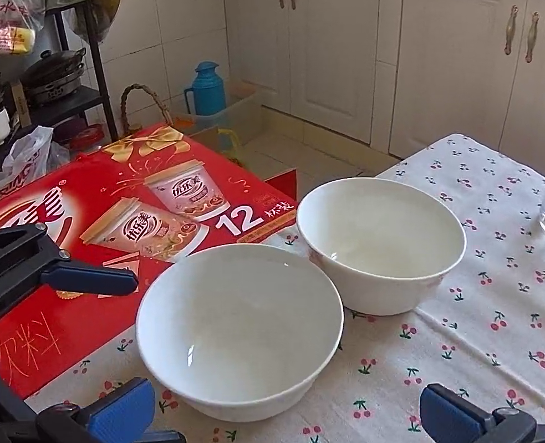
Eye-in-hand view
From the camera's point of view, is point (225, 54) or point (105, 290) farther away? Answer: Point (225, 54)
How far away from the viewer does point (273, 76) sit? Answer: 1672 millimeters
in the picture how much farther away point (327, 168) is than point (81, 278) Answer: 1339 millimeters
Judging from the image, how far is point (81, 278) from point (105, 290)? Answer: 17 millimeters
